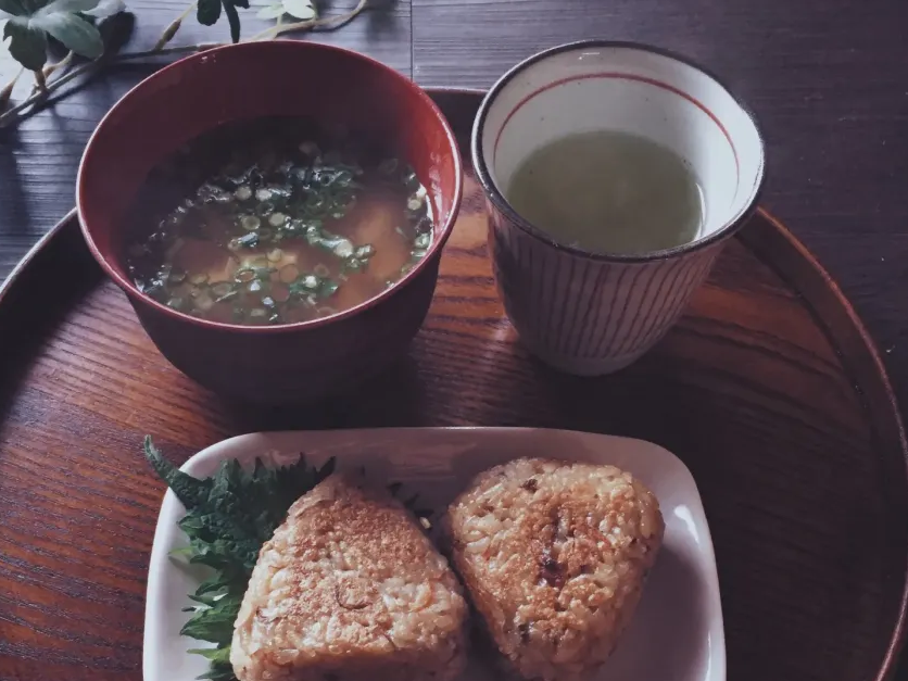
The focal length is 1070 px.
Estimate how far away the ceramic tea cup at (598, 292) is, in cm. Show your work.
Endpoints: (609, 41), (609, 374)
Physical span ≈ 10.4 cm
Span in pixels = 374 - 41 = 333 px
Depth = focal length * physical span / span in pixels = 1070 * 10.4 / 333 = 33.4 cm
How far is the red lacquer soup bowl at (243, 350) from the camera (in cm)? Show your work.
Endpoints: (75, 203), (461, 203)
Physical span ≈ 12.1 cm
Span in pixels = 461 - 75 = 386 px
Depth = focal length * physical span / span in pixels = 1070 * 12.1 / 386 = 33.5 cm
